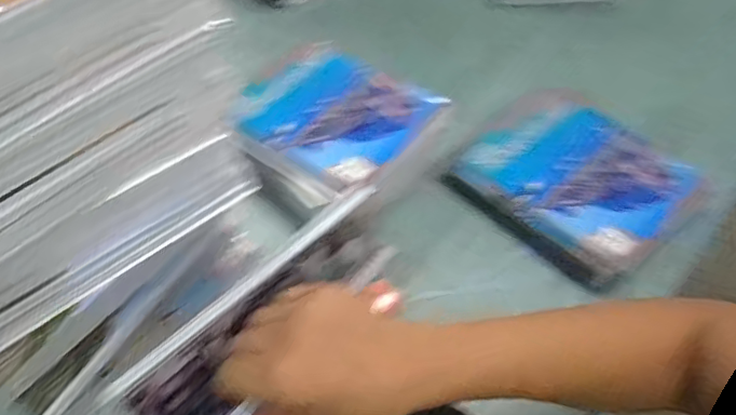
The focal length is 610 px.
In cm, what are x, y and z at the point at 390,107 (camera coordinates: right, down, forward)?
(2.2, -10.1, 62.1)

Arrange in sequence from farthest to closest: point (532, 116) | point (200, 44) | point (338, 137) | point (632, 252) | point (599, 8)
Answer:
1. point (599, 8)
2. point (532, 116)
3. point (338, 137)
4. point (632, 252)
5. point (200, 44)

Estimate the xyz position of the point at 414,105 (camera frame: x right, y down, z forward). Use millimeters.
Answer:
(48, -103, 623)

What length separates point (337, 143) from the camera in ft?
1.971

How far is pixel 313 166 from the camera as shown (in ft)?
1.926

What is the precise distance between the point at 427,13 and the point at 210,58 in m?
0.603

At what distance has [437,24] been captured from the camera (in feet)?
2.900

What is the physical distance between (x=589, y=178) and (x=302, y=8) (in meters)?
0.483

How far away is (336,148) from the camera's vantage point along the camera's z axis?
597 millimetres

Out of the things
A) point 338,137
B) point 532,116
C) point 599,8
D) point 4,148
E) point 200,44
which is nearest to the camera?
point 4,148

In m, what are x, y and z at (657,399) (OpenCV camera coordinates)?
(0.183, 0.121, 0.388)

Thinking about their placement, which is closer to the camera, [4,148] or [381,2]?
[4,148]

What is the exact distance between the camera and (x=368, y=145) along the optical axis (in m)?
0.593

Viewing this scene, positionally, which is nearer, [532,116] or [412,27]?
[532,116]

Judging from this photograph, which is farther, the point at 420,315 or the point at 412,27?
the point at 412,27

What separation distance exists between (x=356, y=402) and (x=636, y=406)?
0.192 m

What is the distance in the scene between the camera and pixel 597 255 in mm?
550

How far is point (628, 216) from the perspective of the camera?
0.574 m

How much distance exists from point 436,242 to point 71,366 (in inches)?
13.12

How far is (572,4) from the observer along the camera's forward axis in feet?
2.857

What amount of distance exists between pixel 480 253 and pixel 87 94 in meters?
0.393

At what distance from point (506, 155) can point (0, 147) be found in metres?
0.459

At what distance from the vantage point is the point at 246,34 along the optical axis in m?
0.897
